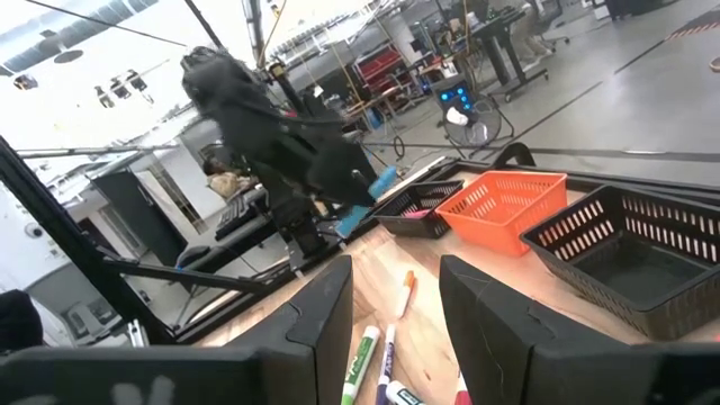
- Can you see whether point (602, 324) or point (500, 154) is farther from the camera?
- point (500, 154)
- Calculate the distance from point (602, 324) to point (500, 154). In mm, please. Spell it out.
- four hundred twenty-two millimetres
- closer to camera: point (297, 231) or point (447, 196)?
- point (447, 196)
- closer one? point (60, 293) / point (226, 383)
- point (226, 383)
